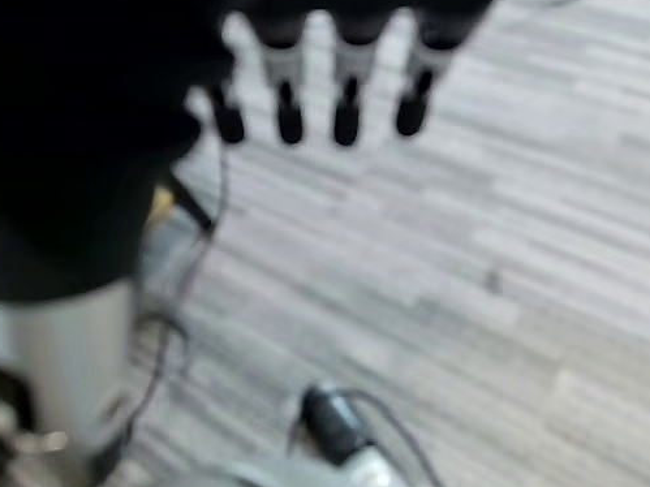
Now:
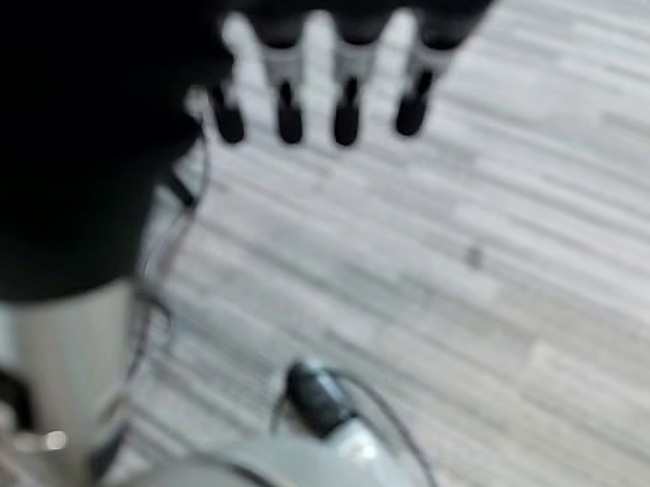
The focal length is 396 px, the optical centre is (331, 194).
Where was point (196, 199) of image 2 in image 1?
[213, 223]
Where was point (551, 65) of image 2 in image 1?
[566, 89]
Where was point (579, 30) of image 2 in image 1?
[593, 54]
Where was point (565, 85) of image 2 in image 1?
[582, 108]
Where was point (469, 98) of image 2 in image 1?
[484, 122]
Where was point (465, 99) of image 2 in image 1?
[480, 123]
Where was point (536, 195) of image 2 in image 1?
[554, 218]
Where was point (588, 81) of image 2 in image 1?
[604, 103]
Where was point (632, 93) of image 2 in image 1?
out of view
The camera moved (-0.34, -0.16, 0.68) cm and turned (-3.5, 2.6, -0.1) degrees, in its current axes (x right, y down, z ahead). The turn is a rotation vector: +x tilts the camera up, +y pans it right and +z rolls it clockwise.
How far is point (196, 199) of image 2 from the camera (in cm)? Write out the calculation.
Same point in image 1: (213, 223)
Lens distortion: small
Corrected for the turn = (213, 223) rotated by (3.5, -2.6, 0.1) degrees = (193, 199)
Parallax in x = 193 - 196 = -3 px, too small to triangulate
Estimated depth ~ 61.6 cm
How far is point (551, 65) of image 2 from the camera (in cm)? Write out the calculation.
Same point in image 1: (566, 89)
Lens distortion: small
Corrected for the turn = (566, 89) rotated by (3.5, -2.6, 0.1) degrees = (546, 66)
Parallax in x = 546 - 551 = -5 px, too small to triangulate
Estimated depth ~ 67.6 cm
